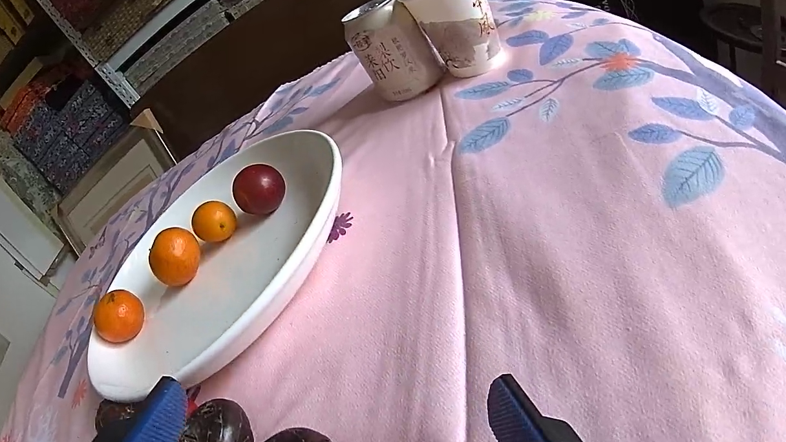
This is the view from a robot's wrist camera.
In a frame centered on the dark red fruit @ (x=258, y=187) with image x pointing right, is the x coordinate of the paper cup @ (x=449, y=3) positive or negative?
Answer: positive
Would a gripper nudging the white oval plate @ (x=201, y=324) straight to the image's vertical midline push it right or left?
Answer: right
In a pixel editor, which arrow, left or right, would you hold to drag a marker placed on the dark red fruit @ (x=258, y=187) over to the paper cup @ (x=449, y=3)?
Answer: right
